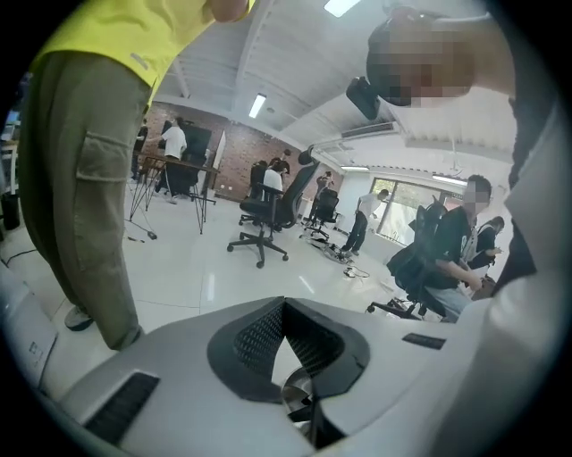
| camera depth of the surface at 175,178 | 2.467 m |
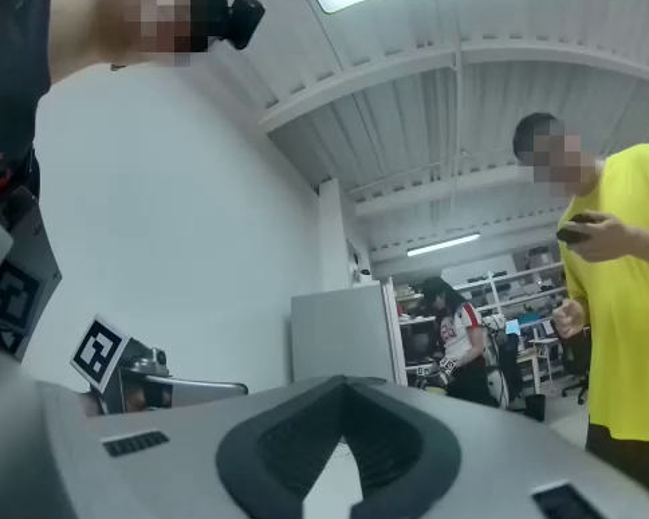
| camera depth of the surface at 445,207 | 2.648 m |
